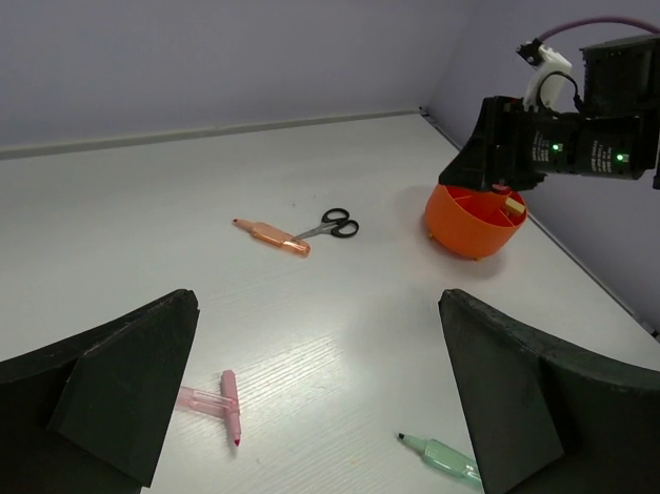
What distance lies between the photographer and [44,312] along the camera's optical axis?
435 mm

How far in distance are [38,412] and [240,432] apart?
36.2 cm

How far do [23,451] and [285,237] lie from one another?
20.78 inches

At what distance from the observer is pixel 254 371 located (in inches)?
17.97

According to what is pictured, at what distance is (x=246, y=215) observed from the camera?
1.994 ft

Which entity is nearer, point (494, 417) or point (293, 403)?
point (494, 417)

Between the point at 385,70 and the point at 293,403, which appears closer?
the point at 293,403

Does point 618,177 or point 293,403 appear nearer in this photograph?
point 618,177

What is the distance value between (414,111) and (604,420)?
39.89 inches

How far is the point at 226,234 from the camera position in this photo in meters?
0.57

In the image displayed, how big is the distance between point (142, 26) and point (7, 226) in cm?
31.6

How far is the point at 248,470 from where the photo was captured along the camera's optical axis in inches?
15.36

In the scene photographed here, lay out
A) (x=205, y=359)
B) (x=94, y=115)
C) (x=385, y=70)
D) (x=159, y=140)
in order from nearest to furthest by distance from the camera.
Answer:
(x=205, y=359) < (x=94, y=115) < (x=159, y=140) < (x=385, y=70)

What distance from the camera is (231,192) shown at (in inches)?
24.81

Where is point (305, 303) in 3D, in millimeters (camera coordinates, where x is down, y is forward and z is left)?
(73, 535, 31)

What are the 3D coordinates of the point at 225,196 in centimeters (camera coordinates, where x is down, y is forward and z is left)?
(-7.7, 62.1, 15.7)

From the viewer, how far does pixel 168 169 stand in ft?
2.05

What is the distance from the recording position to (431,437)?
1.511 feet

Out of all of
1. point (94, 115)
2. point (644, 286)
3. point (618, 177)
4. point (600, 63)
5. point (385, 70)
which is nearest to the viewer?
point (600, 63)

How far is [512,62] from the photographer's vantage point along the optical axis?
0.82 m

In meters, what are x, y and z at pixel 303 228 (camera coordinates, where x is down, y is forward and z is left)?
(-0.028, 0.623, 0.040)

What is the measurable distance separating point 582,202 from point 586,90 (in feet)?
1.61

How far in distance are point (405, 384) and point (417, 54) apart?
2.291ft
